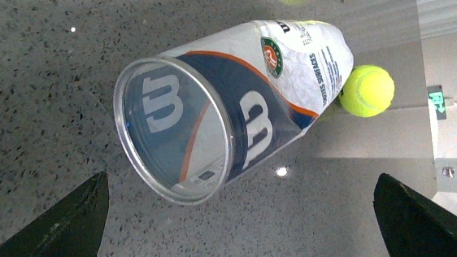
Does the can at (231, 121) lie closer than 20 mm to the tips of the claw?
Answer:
no
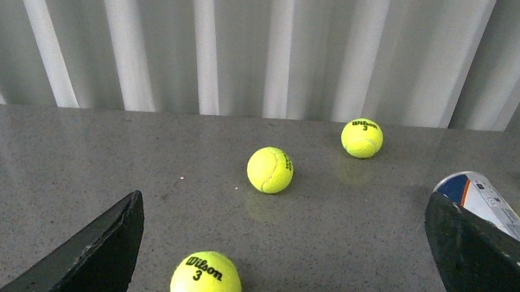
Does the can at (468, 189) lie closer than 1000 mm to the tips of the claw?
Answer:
yes
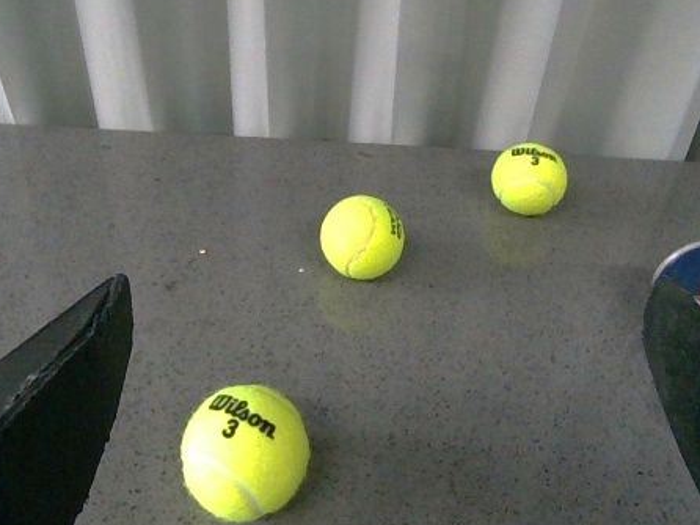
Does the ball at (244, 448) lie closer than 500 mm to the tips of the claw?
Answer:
yes
